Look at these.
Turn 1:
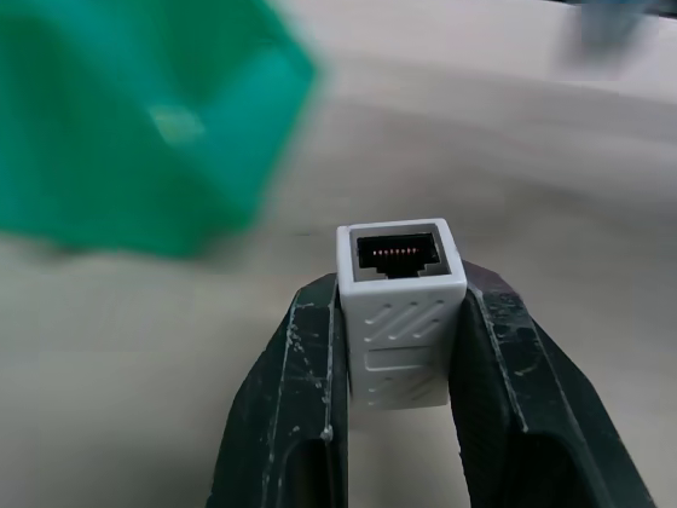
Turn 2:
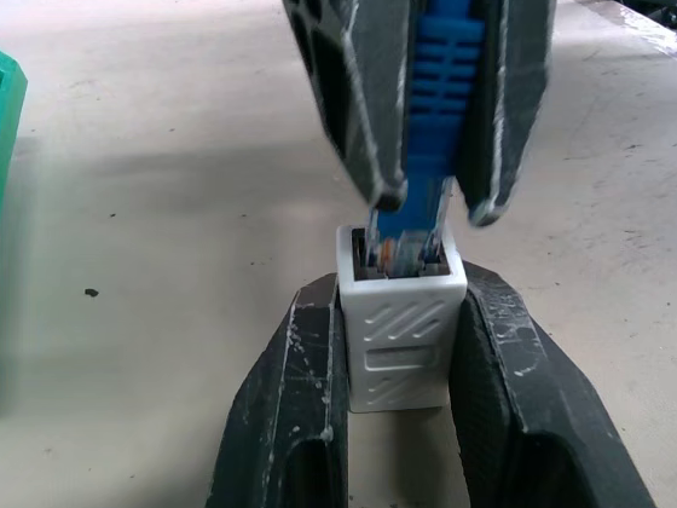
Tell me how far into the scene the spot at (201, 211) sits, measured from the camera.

13.9 centimeters

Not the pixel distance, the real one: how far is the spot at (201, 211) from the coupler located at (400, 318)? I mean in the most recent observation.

8.3 centimeters

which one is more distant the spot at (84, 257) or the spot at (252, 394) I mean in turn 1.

the spot at (84, 257)

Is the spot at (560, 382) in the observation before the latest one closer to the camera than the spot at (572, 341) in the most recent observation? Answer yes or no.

yes

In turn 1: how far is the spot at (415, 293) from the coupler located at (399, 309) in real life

0.4 centimeters

